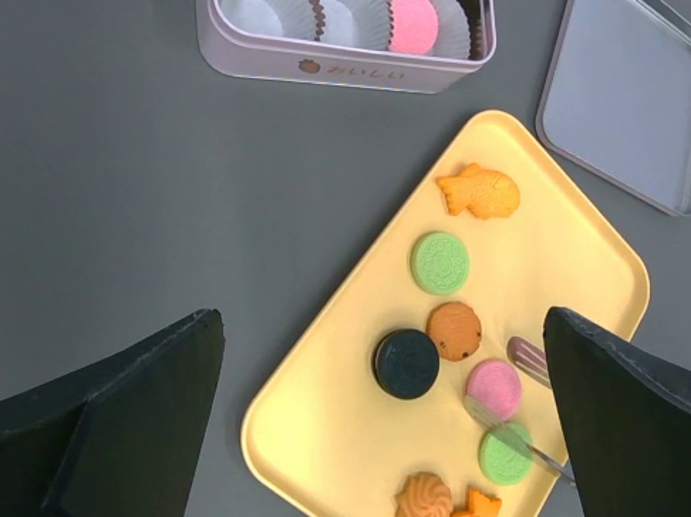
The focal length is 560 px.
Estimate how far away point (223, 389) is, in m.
0.327
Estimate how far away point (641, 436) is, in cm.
9.1
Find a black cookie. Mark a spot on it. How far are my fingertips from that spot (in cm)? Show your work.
Where the fingertips would meet: at (381, 322), depth ≈ 14.9 cm
Black cookie: at (407, 362), depth ≈ 36.2 cm
Ahead = object depth − fingertip depth = 36.2 − 14.9 = 21.3 cm
Right of the fingertips ≈ 1.8 cm
Down from the fingertips ≈ 5.4 cm
Total distance = √(ahead² + right² + down²) = √(21.3² + 1.8² + 5.4²) = 22.0 cm
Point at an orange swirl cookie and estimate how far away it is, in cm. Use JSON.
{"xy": [422, 502], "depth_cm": 35.9}
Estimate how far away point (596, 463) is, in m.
0.112
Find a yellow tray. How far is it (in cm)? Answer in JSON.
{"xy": [334, 445], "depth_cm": 34.9}
